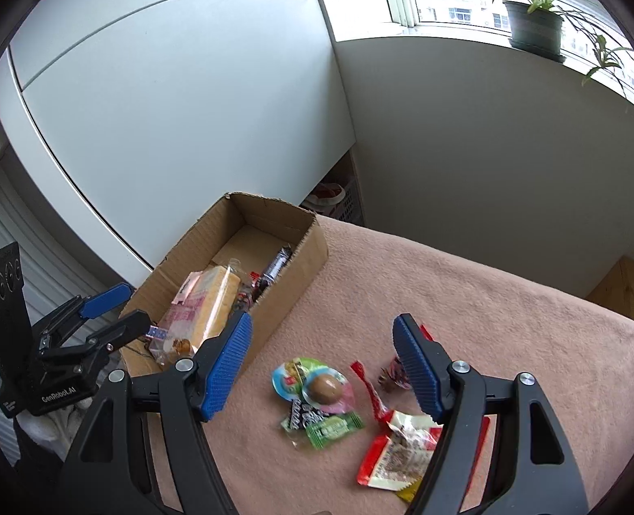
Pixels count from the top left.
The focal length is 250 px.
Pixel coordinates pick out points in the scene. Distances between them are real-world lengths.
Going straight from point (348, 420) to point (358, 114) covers 67.9cm.
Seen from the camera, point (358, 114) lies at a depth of 59.4cm.
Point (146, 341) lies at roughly 26.1cm from the camera.
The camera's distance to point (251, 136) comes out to 39.8cm.
